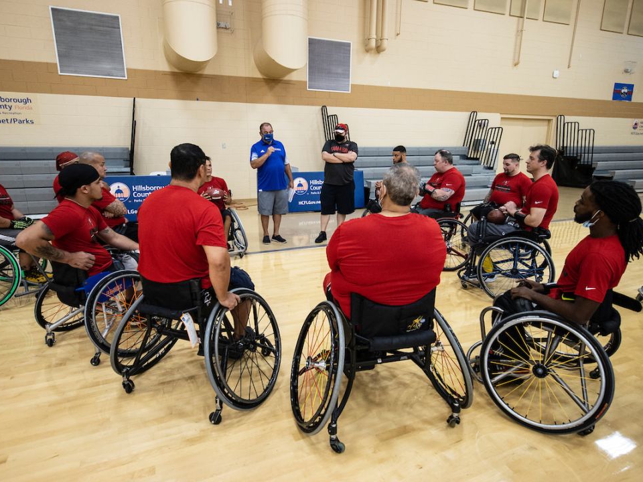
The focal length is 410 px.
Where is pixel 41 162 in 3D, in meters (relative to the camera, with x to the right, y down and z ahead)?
(-4.32, -1.22, 6.34)

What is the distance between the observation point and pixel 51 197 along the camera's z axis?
6334 millimetres

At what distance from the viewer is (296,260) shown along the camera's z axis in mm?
4414

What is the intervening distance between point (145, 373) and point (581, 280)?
236 cm

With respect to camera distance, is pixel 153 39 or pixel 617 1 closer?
pixel 153 39

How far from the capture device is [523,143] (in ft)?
33.4

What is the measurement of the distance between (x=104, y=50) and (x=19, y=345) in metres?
5.59

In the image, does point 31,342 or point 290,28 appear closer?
point 31,342

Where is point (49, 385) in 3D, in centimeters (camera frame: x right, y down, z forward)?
(-152, 81, 230)

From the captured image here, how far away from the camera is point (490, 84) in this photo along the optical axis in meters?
9.28

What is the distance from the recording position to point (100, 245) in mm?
2734

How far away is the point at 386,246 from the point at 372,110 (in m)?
7.20

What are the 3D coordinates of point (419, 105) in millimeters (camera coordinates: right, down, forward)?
(2064, -2858, 8769)

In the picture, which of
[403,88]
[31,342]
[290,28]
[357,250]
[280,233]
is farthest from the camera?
[403,88]

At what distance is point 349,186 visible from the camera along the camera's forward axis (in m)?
4.98

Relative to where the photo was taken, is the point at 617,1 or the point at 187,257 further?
the point at 617,1

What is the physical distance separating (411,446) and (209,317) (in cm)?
111

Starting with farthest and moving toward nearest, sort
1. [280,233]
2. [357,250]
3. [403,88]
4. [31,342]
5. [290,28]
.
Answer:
[403,88]
[290,28]
[280,233]
[31,342]
[357,250]

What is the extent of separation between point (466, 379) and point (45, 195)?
669 centimetres

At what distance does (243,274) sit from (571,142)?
425 inches

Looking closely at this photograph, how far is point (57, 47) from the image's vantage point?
20.8ft

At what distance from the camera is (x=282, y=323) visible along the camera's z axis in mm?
3039

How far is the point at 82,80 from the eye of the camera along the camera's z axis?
656 cm
